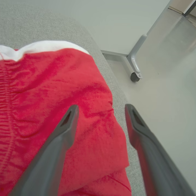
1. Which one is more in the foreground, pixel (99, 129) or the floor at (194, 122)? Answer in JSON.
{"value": "pixel (99, 129)"}
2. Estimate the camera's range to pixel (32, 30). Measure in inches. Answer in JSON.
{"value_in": 9.0}
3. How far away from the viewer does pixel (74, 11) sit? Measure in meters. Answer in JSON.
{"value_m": 0.635}
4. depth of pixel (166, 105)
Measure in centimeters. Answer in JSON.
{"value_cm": 108.7}
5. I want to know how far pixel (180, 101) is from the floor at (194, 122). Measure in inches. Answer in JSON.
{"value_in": 8.4}
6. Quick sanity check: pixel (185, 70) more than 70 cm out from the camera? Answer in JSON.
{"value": true}
